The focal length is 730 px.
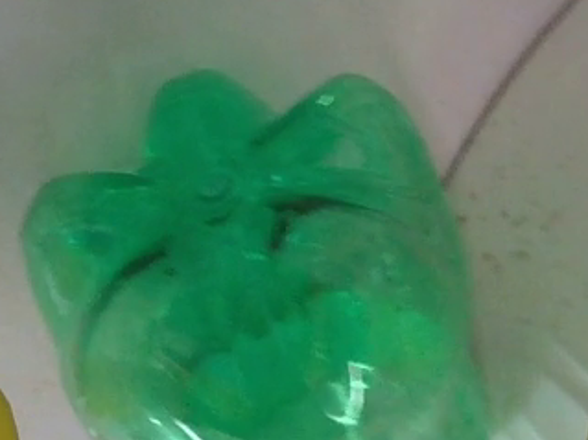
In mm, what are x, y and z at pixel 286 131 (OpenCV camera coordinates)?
(-1, -12, 96)

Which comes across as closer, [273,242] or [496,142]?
[273,242]

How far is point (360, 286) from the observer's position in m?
0.089

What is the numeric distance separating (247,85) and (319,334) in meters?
0.055

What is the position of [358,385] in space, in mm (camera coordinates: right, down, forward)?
(8, 20, 92)

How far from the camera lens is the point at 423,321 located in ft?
0.317

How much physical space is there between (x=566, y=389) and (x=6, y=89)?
117mm

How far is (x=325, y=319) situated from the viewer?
88mm

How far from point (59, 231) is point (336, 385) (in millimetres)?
40

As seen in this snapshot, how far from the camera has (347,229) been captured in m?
0.089

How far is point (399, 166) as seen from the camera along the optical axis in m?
0.098

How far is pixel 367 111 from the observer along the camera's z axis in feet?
0.319

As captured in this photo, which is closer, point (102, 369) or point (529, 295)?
point (102, 369)

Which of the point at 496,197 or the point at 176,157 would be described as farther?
the point at 496,197

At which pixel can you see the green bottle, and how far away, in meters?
[268, 337], 0.087 meters

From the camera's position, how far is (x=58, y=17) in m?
0.102

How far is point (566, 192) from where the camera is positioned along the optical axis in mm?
151

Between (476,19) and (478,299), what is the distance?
0.062 metres
